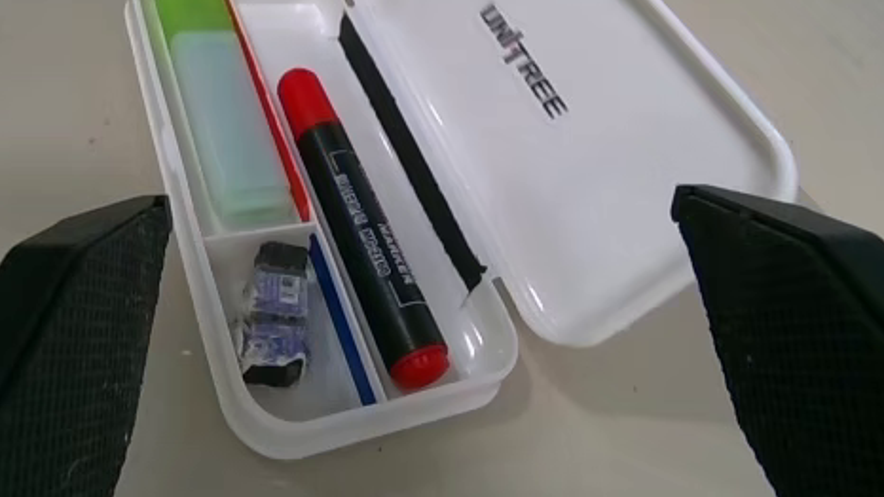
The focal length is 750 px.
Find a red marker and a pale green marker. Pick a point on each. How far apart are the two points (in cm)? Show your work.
Red marker: at (410, 344), depth ≈ 21.8 cm
Pale green marker: at (238, 156), depth ≈ 25.0 cm
Difference across the image ≈ 7.8 cm
Depth difference = 25.0 − 21.8 = 3.2 cm
Straight-line distance = √(difference across the image² + depth difference²) = √(7.8² + 3.2²) = 8.4 cm
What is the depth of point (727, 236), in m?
0.090
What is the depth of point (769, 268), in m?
0.080
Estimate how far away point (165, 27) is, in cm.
27.6
